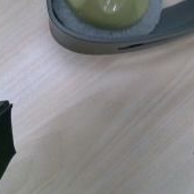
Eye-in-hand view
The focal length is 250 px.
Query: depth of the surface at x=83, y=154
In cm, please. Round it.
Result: 19 cm
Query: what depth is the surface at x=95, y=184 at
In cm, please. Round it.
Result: 19 cm
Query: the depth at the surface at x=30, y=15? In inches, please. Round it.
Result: 7 in
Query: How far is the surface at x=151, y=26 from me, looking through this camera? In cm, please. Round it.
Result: 18 cm
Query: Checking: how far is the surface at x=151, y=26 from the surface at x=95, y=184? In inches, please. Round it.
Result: 5 in
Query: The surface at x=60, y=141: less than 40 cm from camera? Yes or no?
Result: Yes
